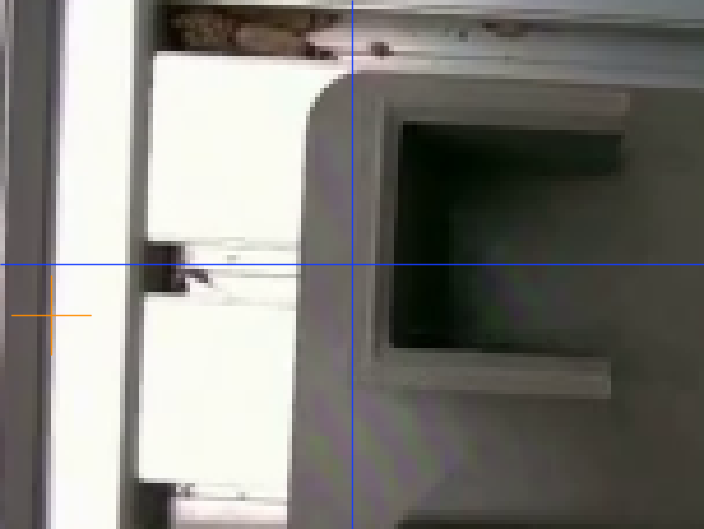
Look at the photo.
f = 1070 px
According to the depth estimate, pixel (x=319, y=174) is 6.9in from the camera.
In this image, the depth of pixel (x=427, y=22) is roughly 7.2in.
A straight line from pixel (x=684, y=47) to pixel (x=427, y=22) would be 1.7in long.
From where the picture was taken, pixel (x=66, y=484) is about 7.4in away.
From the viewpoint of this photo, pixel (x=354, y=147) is 6.9in away.
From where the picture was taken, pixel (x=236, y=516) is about 7.3in away.
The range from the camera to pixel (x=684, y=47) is 7.0in.
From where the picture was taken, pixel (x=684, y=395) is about 6.5in away.
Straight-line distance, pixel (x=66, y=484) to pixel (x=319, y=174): 2.7in.
